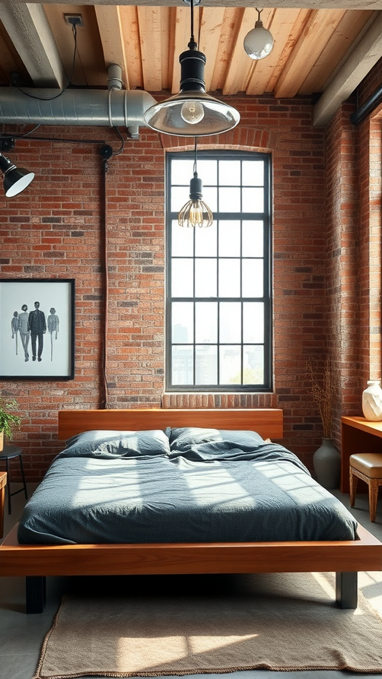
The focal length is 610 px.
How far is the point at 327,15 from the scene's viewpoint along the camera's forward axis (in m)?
4.44

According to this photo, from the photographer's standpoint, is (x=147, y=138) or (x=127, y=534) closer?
(x=127, y=534)

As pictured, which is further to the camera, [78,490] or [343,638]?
[78,490]

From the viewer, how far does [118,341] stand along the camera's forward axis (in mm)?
5929

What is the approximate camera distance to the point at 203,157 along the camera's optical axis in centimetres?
619

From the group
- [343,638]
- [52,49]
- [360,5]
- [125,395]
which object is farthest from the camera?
[125,395]

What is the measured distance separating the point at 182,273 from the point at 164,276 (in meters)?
0.22

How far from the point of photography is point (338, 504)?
3298 mm

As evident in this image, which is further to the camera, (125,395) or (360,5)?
(125,395)

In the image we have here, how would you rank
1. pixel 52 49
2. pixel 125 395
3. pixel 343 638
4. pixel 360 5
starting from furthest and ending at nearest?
pixel 125 395 → pixel 52 49 → pixel 360 5 → pixel 343 638

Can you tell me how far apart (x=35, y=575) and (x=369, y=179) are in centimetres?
420

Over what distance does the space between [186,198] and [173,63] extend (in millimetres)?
1259

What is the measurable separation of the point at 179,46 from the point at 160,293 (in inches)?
85.0

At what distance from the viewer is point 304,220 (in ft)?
20.0

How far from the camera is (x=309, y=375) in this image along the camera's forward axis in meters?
6.02

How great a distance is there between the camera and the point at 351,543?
3122 mm

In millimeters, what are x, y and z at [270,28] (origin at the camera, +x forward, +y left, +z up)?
(4683, -601, 2350)

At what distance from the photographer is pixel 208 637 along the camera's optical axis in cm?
280

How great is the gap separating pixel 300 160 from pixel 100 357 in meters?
2.78

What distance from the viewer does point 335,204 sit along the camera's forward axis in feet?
19.2

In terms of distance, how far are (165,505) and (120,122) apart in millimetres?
3596

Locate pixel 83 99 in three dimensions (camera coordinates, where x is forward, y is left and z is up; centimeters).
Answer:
(527, 92, 205)

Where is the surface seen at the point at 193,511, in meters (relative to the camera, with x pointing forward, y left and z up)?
(3.19, -0.01, -0.91)
